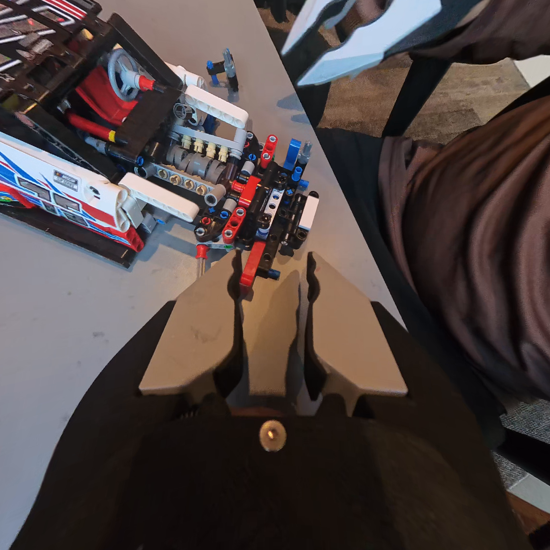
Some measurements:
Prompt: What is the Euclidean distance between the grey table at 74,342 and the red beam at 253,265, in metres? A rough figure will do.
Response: I'd say 0.11m.

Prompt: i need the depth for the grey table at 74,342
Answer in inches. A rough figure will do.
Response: It's roughly 5in from the lens.

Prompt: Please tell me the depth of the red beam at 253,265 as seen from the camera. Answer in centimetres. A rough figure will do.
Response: It's roughly 15cm from the lens.

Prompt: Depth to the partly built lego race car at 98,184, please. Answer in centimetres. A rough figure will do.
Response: It's about 11cm away.

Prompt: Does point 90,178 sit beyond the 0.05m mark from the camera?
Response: yep

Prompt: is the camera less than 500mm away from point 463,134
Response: yep

